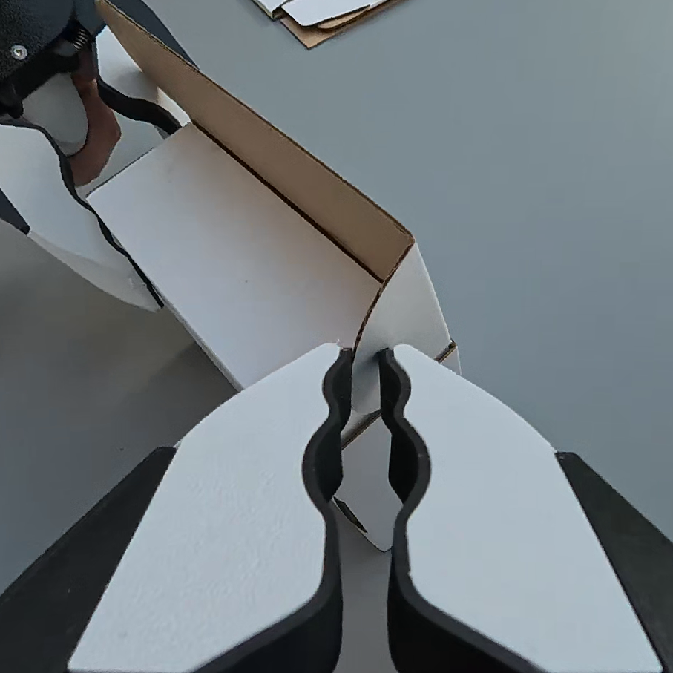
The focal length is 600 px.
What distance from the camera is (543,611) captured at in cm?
6.6

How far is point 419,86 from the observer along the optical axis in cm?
39.7

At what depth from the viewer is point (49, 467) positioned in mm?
304

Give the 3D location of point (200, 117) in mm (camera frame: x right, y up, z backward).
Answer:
(-48, 78, -231)

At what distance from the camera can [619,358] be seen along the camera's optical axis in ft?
0.869

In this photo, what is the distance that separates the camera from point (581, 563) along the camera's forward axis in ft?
0.236

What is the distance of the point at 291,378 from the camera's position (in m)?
0.113

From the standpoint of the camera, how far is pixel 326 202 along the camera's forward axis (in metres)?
0.175

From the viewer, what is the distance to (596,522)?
0.078 metres

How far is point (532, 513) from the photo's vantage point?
8.0 centimetres

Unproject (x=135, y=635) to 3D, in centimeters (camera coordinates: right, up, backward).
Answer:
(-2.2, -3.4, -6.6)
